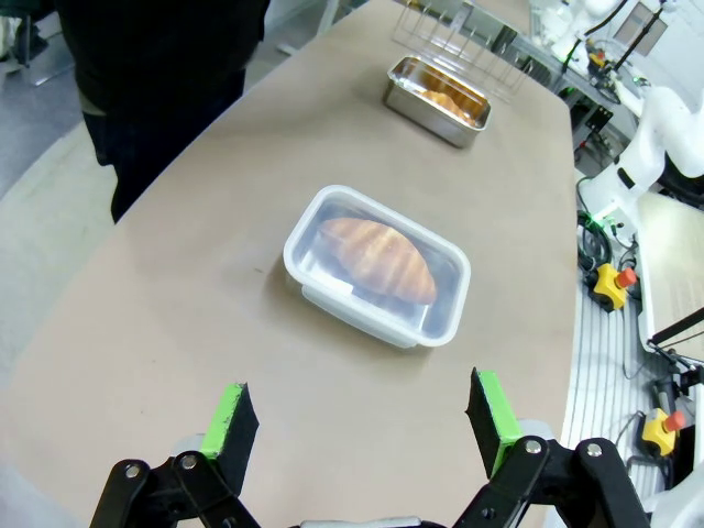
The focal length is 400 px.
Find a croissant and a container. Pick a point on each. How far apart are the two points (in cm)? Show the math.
Croissant: at (385, 263), depth ≈ 42.1 cm
Container: at (392, 285), depth ≈ 42.3 cm
Difference in the image plane ≈ 2.4 cm
Depth difference = 42.3 - 42.1 = 0.2 cm
Distance = √(difference in the image plane² + depth difference²) = √(2.4² + 0.2²) = 2.4 cm
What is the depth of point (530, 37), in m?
1.63
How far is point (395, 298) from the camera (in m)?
0.42
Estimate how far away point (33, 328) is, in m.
1.06
